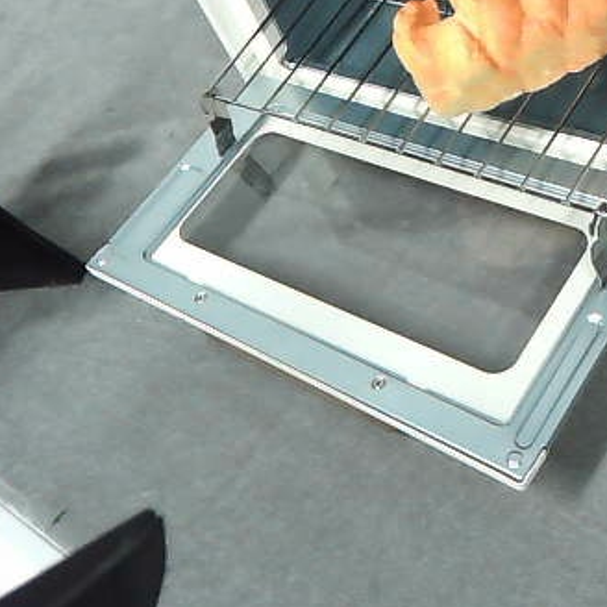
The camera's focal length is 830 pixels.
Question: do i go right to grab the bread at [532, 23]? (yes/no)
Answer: Yes

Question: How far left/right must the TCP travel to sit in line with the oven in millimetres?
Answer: 16 millimeters to the right

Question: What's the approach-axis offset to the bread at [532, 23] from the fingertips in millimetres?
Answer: 291 millimeters

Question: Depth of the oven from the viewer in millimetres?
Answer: 463 millimeters

